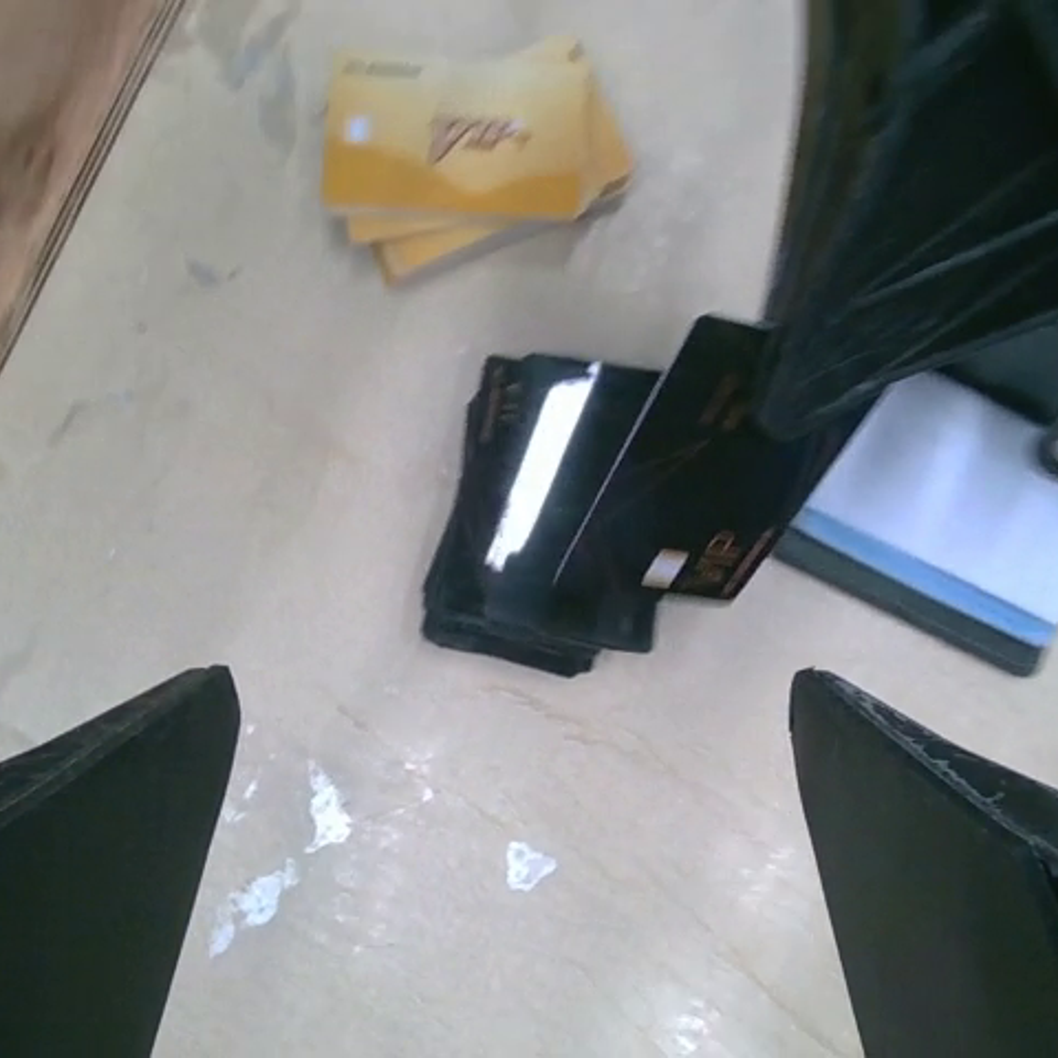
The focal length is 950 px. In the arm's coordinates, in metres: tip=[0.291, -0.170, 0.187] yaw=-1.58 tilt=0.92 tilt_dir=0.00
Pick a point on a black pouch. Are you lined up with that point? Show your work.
Black pouch: pixel (532, 519)
Going straight down, the gripper lands at: (539, 650)
Gap right in the picture ≈ -0.001 m
Gap up in the picture ≈ 0.042 m
Picture right, in the arm's axes = (cos(yaw), sin(yaw)) = (cos(-1.58), sin(-1.58)) = (-0.009, -1.000)
Picture up, in the arm's axes = (-sin(yaw), cos(yaw)) = (1.000, -0.009)
Move = gap right × picture right + gap up × picture up = -0.001 × (-0.009, -1.000) + 0.042 × (1.000, -0.009) = (0.042, 0.001) m
New position = tip + move = (0.291, -0.170) + (0.042, 0.001) = (0.333, -0.169) m
Length of the move = √(0.042² + 0.001²) = 0.042 m
Lined up (within 0.02 m)? 0.042 ≥ 0.02, so no
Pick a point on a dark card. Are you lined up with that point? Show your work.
Dark card: pixel (686, 474)
Going straight down, the gripper lands at: (539, 650)
Gap right in the picture ≈ 0.039 m
Gap up in the picture ≈ 0.045 m
Picture right, in the arm's axes = (cos(yaw), sin(yaw)) = (cos(-1.58), sin(-1.58)) = (-0.009, -1.000)
Picture up, in the arm's axes = (-sin(yaw), cos(yaw)) = (1.000, -0.009)
Move = gap right × picture right + gap up × picture up = 0.039 × (-0.009, -1.000) + 0.045 × (1.000, -0.009) = (0.045, -0.039) m
New position = tip + move = (0.291, -0.170) + (0.045, -0.039) = (0.336, -0.209) m
Length of the move = √(0.045² + (-0.039)²) = 0.060 m
Lined up (within 0.02 m)? 0.060 ≥ 0.02, so no
